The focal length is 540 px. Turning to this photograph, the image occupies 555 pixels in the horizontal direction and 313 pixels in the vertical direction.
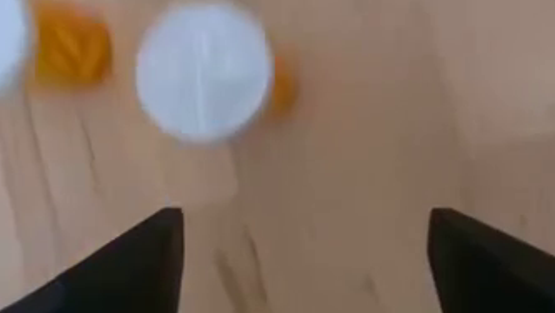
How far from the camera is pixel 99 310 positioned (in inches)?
2.59

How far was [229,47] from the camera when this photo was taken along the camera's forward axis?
15.5cm

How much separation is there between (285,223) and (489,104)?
91 mm

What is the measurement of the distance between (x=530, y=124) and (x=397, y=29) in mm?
60

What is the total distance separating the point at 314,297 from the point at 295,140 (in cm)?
6.3

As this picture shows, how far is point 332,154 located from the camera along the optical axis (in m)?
0.216

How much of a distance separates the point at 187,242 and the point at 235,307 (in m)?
0.034

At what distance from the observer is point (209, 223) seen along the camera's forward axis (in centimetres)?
22.8

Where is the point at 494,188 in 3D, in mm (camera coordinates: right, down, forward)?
(81, 12, 205)

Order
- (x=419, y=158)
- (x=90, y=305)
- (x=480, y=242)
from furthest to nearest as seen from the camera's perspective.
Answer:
1. (x=419, y=158)
2. (x=480, y=242)
3. (x=90, y=305)

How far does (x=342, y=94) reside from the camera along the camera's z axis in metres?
0.214

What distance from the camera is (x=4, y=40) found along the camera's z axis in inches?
6.90

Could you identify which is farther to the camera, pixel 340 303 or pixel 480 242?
pixel 340 303

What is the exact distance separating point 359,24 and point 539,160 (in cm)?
8.4

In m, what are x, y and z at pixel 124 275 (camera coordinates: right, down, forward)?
(-0.021, 0.016, 0.075)

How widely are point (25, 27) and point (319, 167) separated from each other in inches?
4.64

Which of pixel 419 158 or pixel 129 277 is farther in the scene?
pixel 419 158

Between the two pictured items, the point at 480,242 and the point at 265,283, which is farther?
the point at 265,283

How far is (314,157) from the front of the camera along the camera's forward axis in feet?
0.714

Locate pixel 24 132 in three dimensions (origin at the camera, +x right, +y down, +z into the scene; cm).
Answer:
(-11.5, -1.1, 24.3)

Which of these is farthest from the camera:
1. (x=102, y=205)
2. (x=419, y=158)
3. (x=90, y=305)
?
(x=102, y=205)

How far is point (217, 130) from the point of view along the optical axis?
0.502 feet

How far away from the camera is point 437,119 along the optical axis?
8.19 inches
